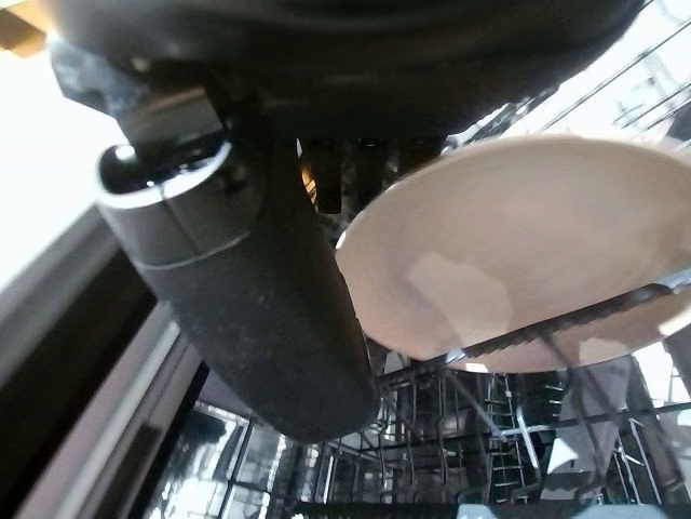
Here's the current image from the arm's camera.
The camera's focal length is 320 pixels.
Relative to the camera, the point at (336, 351) sits at a depth of 8.1 cm.
From the camera's viewpoint, the closer of the point at (638, 300) and the point at (257, 347) is the point at (257, 347).
In this image, the depth of the point at (443, 37) is roughly 4.3 cm.
Checking the point at (207, 101) against the point at (275, 318), the one with less depth is the point at (207, 101).
In this image, the depth of the point at (275, 119) is roughly 5.7 cm.
The segment joining the point at (275, 119) and the point at (638, 300) has a length of 19.3 cm.
